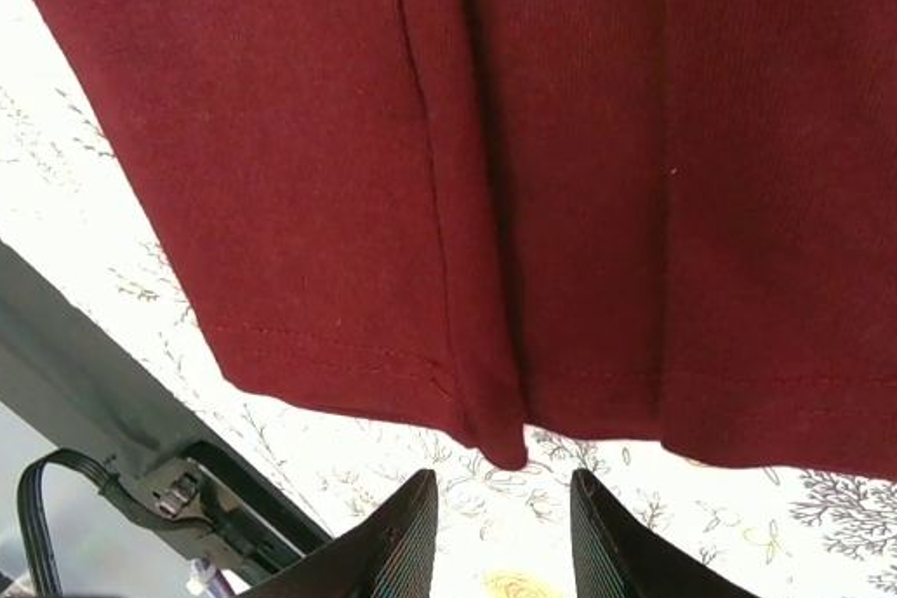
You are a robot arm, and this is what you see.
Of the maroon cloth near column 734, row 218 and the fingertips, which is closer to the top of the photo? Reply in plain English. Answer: The maroon cloth near column 734, row 218 is closer to the top edge than the fingertips.
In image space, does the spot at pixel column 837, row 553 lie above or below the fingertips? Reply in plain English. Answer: The spot at pixel column 837, row 553 appears below the fingertips in the image.
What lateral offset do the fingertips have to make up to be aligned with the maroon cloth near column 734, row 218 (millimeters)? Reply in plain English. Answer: Compared with the fingertips, the maroon cloth sits off to the side by 38 millimetres to the right.
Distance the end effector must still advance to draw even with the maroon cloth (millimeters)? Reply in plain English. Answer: Along the tool axis, the maroon cloth sits beyond the tool tip by 11 millimetres.
